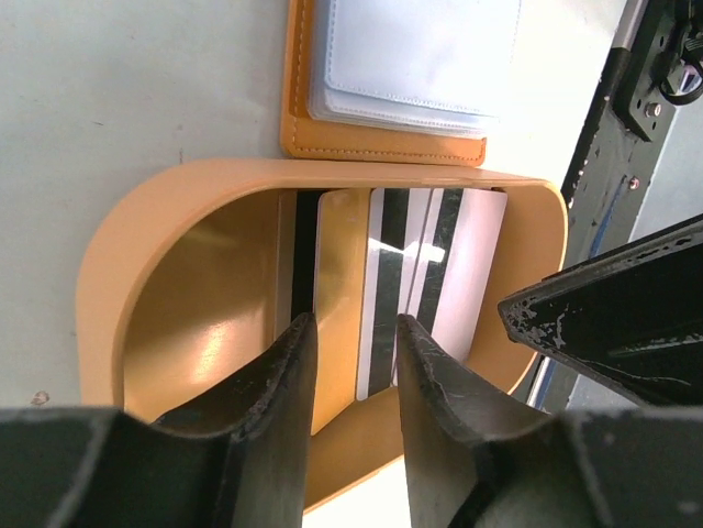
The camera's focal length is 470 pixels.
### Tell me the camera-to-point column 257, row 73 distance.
approximately 0.138 m

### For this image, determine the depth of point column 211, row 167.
approximately 0.123 m

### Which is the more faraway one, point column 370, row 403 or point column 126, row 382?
point column 370, row 403

